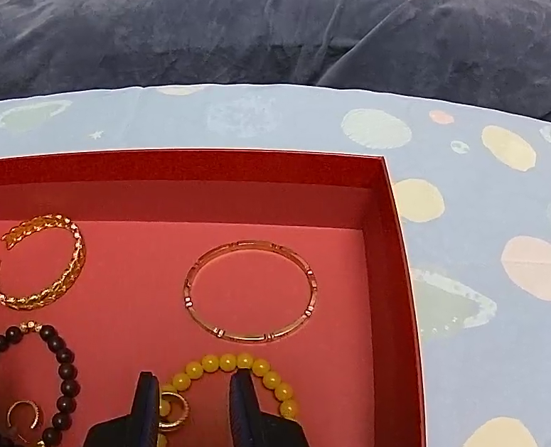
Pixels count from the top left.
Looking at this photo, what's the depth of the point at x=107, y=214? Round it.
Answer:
9 inches.
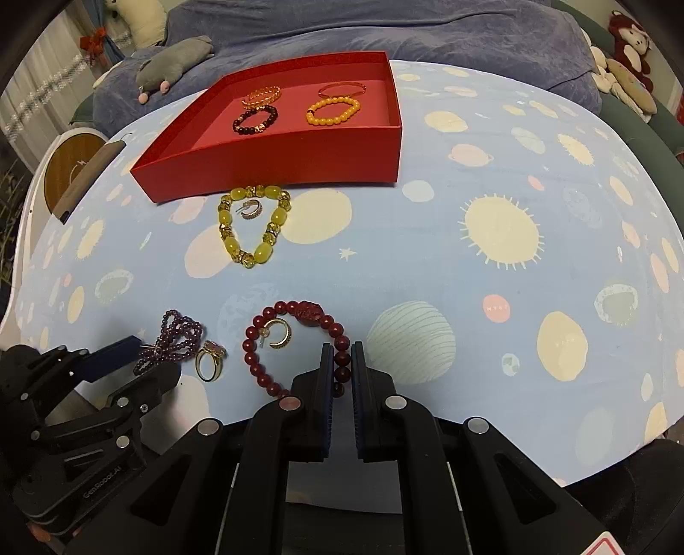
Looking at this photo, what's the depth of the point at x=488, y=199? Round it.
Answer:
7 inches.
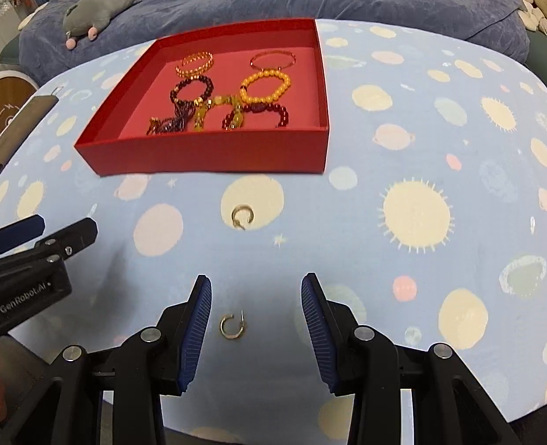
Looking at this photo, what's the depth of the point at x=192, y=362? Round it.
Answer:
3 inches.
